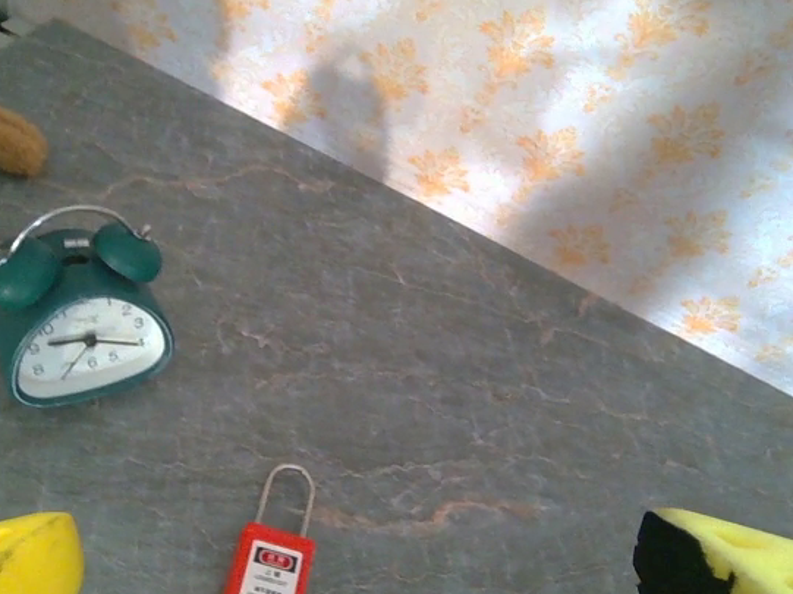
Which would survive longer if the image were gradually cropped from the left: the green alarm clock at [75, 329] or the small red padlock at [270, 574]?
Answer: the small red padlock
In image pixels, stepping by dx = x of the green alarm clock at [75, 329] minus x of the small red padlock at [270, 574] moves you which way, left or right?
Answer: left
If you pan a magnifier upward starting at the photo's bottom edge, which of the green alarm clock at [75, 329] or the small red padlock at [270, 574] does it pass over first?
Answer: the small red padlock
